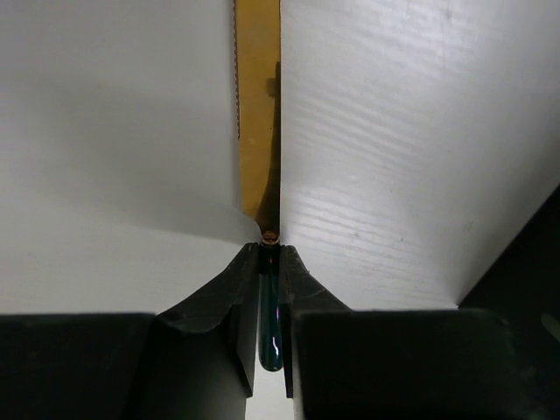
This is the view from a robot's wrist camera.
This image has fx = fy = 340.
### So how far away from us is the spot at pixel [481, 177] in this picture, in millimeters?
152 mm.

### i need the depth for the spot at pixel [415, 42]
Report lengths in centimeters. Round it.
12 cm.

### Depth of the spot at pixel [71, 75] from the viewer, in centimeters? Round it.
11 cm.

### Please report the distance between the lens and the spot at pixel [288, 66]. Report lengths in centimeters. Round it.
12 cm.

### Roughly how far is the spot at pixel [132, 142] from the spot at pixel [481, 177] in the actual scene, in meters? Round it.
0.15 m.

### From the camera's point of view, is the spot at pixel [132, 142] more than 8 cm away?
Yes.

